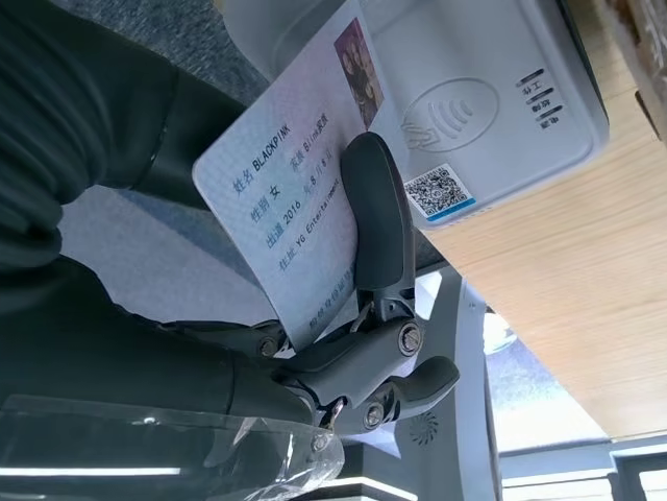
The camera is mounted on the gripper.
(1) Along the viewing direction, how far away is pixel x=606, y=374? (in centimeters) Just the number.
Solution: 33.9
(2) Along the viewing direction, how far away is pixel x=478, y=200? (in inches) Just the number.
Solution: 7.0
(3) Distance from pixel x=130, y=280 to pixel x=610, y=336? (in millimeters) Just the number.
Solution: 1691
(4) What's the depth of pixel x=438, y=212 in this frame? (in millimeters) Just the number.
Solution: 187
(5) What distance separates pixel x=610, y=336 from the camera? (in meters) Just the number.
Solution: 0.298
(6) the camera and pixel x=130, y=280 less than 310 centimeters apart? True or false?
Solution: True
